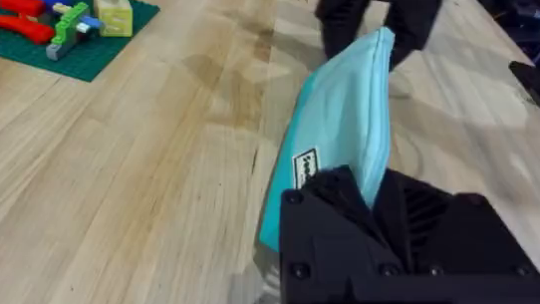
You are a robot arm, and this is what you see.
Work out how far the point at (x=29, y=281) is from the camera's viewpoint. 18.9 centimeters
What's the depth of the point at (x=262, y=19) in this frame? 47.2 centimeters
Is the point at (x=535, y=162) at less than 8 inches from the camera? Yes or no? no
